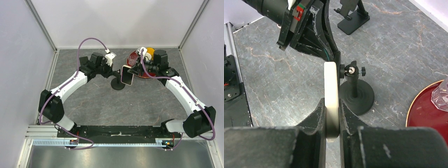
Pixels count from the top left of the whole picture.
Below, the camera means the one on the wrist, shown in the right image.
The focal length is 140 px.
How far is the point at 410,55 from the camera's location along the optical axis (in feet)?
1.433

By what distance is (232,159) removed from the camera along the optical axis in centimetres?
3.0

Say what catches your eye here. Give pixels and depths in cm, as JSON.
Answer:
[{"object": "cream-cased phone", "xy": [331, 91], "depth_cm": 12.2}]

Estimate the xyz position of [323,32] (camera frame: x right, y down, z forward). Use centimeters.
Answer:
(-1.9, -8.2, 21.6)

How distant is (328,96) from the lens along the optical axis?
4.74 inches

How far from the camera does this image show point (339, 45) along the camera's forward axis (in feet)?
1.627

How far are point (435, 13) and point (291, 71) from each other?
550 millimetres

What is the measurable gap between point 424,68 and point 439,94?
4.13 inches

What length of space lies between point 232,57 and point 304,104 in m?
0.379

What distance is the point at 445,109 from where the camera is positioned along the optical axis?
34.5 cm

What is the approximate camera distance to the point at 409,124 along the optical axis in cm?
35.6

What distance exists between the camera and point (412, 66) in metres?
0.422

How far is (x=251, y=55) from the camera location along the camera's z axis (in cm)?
54.6

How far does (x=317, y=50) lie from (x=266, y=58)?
0.371m

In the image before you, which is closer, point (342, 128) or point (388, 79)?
point (342, 128)

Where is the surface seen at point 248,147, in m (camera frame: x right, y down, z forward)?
(-0.020, 0.014, 0.031)

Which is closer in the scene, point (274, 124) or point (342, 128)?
point (342, 128)

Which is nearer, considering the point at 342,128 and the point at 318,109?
the point at 342,128
